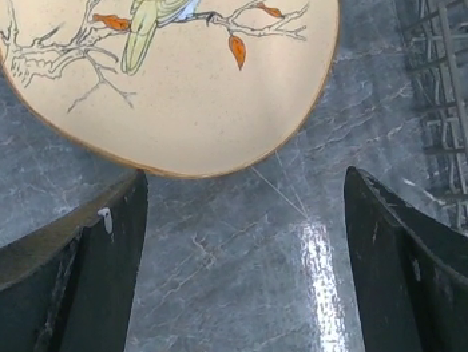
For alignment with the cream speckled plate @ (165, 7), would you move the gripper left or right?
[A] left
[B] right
A
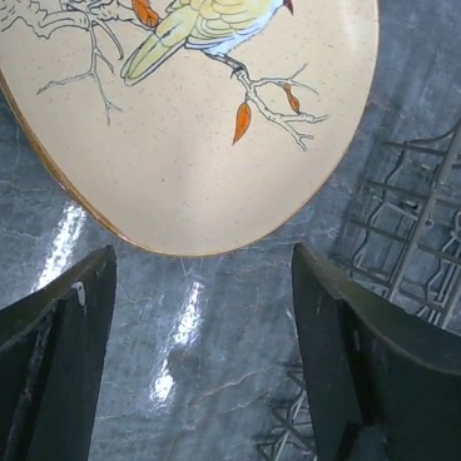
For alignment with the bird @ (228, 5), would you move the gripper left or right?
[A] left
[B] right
B
